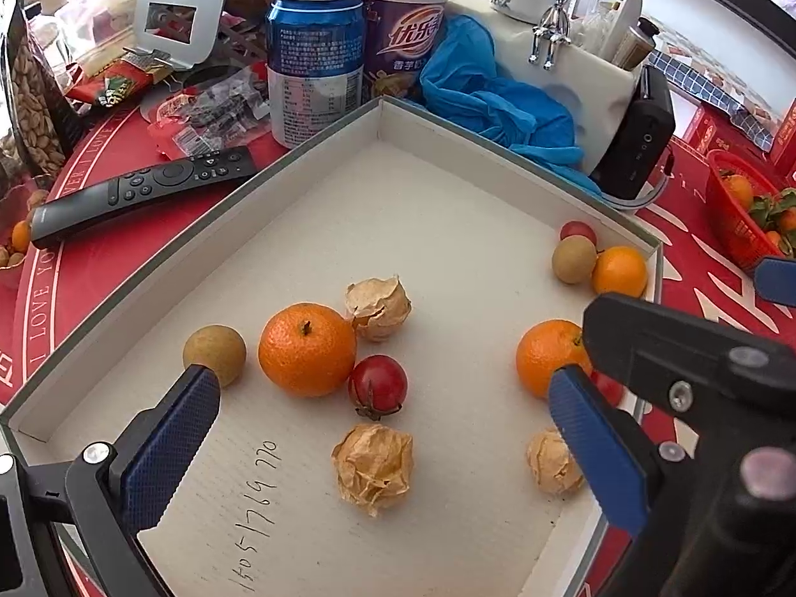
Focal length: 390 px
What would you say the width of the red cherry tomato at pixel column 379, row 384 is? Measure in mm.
24mm
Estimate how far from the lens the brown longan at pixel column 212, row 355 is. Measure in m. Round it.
0.14m
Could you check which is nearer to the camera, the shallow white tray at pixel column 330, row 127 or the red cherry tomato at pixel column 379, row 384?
the red cherry tomato
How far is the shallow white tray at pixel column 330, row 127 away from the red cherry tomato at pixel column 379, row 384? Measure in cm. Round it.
15cm
